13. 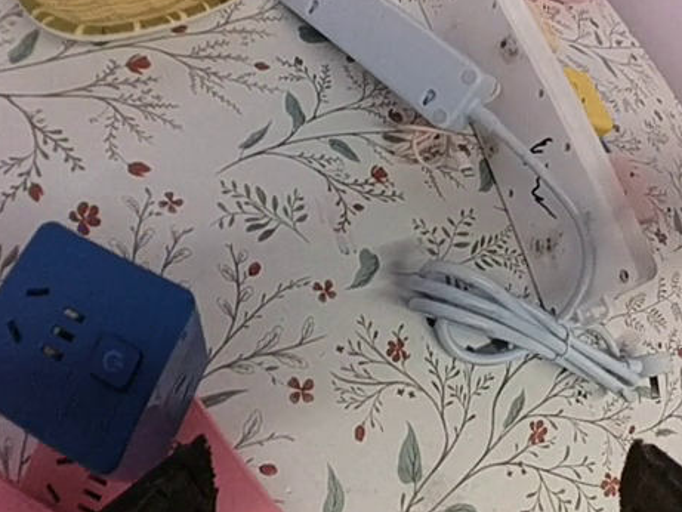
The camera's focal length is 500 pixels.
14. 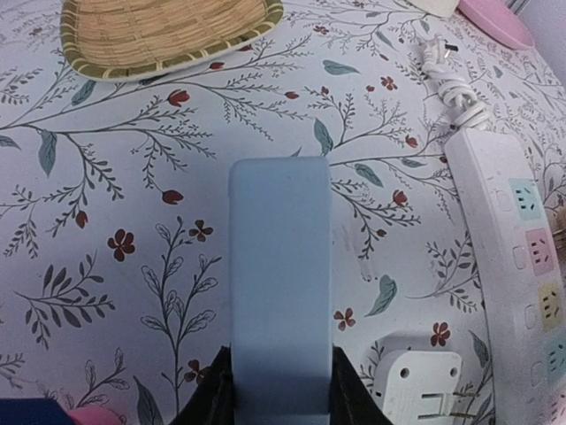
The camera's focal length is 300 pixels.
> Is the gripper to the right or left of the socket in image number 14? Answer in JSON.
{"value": "left"}
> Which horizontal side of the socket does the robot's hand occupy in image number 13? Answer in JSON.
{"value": "right"}
